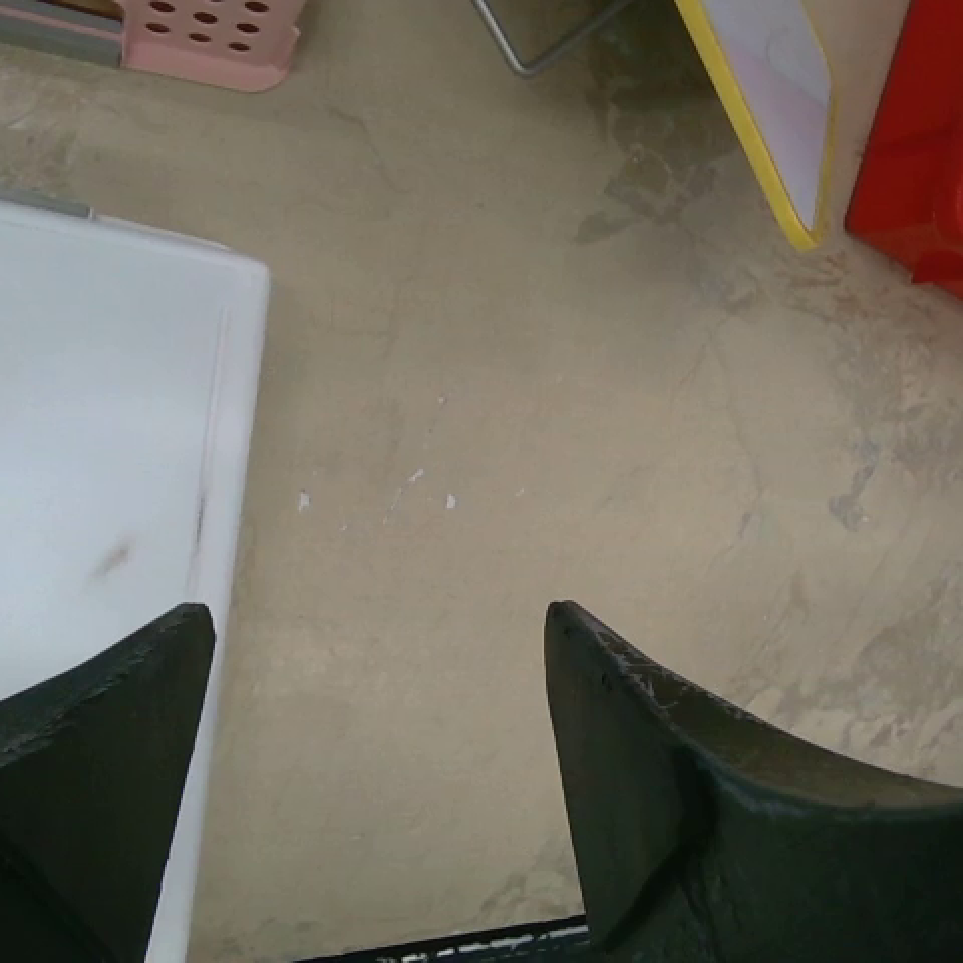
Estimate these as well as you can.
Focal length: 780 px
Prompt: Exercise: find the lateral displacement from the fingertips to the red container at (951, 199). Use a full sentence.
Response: Lining my fingers up with the red container at (951, 199) takes a sideways move of 26.6 centimeters to the right.

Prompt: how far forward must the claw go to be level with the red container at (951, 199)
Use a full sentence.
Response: The forward offset of the red container at (951, 199) from the gripper's fingertips along the gripper's pointing direction is 26.9 centimeters.

